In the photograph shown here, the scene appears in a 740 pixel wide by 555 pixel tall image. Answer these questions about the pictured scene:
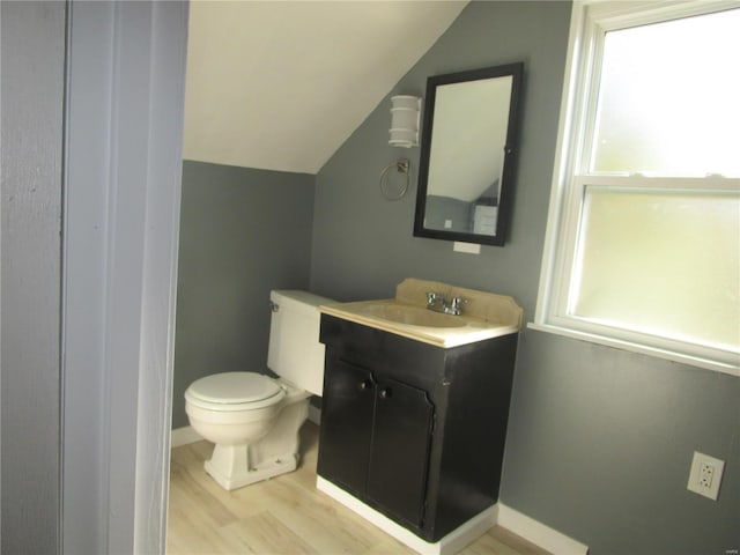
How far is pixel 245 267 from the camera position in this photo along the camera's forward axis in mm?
2953

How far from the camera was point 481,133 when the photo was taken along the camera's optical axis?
2.32 meters

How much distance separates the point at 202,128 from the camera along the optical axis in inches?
99.3

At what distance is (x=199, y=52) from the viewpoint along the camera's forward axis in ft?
7.06

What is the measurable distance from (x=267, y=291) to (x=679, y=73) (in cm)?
219

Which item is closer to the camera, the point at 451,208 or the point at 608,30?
the point at 608,30

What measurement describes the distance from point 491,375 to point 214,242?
155 cm

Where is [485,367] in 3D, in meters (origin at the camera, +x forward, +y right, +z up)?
(2.12, 0.45, -0.35)

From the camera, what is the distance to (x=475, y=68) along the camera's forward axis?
7.73 feet

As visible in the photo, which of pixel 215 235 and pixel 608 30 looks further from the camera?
pixel 215 235

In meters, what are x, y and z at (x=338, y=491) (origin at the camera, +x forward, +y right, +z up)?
(2.42, -0.14, -0.96)

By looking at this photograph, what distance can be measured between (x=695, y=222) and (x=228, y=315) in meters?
2.20

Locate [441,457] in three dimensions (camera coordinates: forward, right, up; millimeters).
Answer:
(2004, 263, -665)

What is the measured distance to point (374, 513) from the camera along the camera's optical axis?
2266 mm

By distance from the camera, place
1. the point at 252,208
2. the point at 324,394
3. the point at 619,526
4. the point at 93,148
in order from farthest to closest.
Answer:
the point at 252,208 > the point at 324,394 > the point at 619,526 > the point at 93,148

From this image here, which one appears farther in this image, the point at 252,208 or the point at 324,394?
the point at 252,208

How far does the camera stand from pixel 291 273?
3174 millimetres

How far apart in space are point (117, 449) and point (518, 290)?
190cm

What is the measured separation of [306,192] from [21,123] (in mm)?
2686

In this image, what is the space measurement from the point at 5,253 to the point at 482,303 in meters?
2.01

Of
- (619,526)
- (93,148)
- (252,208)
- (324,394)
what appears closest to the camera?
(93,148)

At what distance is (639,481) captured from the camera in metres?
1.96

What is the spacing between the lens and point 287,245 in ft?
10.2
